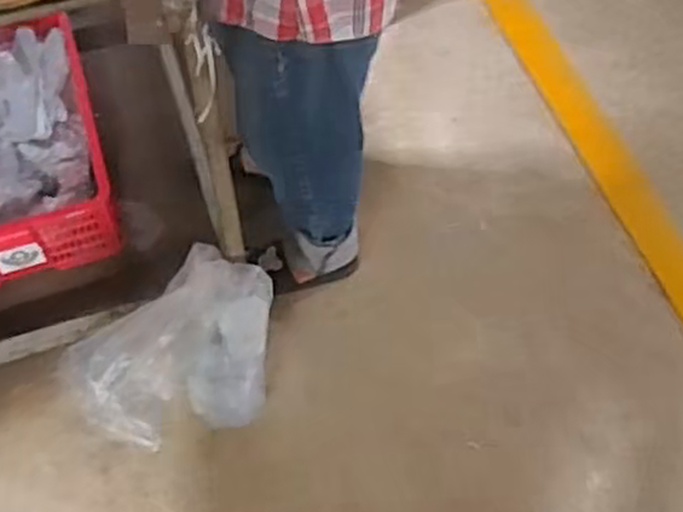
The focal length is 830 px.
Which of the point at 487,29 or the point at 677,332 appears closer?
the point at 677,332

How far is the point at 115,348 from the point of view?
152.6 centimetres

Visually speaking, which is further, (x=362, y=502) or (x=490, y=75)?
(x=490, y=75)

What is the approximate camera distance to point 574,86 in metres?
1.93

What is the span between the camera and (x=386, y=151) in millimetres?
1890

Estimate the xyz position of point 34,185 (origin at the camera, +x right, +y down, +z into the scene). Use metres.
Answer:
(-0.624, -0.144, 1.662)

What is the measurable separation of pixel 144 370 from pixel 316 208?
1.485ft

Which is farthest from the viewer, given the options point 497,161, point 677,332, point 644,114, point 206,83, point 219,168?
point 644,114

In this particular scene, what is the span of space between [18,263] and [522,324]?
101.8cm

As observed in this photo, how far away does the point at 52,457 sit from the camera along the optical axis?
4.905ft

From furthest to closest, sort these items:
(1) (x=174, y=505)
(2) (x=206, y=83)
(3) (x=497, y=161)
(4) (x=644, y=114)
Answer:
1. (4) (x=644, y=114)
2. (3) (x=497, y=161)
3. (1) (x=174, y=505)
4. (2) (x=206, y=83)

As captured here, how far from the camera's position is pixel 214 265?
4.870 feet

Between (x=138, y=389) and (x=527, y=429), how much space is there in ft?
2.39

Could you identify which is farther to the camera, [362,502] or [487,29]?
[487,29]

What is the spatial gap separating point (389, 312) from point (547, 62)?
76.0cm

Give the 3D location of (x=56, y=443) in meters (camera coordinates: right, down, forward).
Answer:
(-0.525, 0.346, 1.504)

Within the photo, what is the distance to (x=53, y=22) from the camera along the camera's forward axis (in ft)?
5.90

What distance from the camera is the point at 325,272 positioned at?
168.2 centimetres

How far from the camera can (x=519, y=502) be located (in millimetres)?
1498

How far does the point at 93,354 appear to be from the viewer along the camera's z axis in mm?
1516

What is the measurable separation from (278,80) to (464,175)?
30.75 inches

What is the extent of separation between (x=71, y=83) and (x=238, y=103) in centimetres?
77.7

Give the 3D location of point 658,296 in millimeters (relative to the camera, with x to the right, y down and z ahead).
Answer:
(619, 79, 1659)
